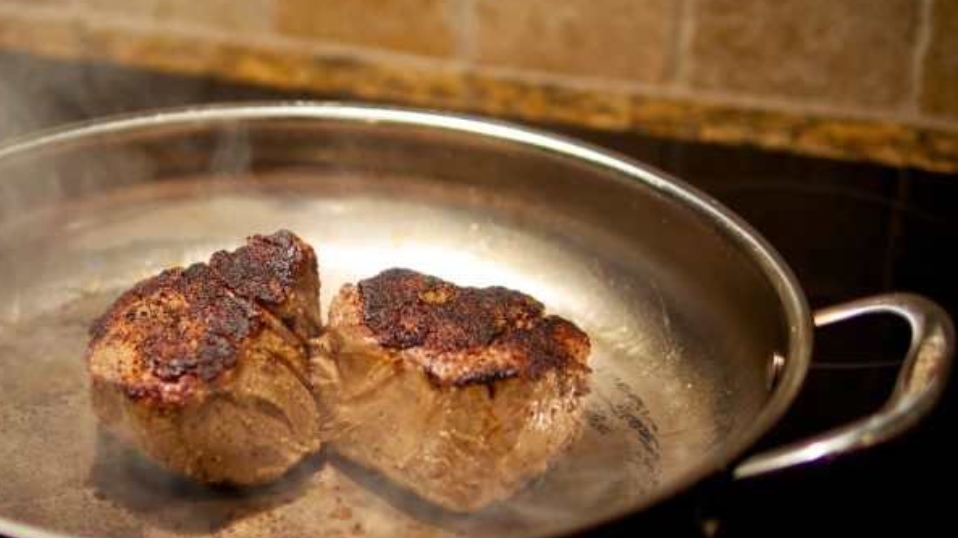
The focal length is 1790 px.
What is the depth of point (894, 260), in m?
0.66
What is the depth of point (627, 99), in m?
0.77
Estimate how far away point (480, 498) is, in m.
0.52
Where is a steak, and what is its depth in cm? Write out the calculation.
Pixel: (449, 385)
Opposite edges: (314, 356), (582, 417)
Span in pixels = √((582 − 314)² + (417 − 356)²) = 275 px
Real span ≈ 8.1 cm
Depth = focal length × real span ÷ span in pixels = 1790 × 8.1 ÷ 275 = 52.7 cm
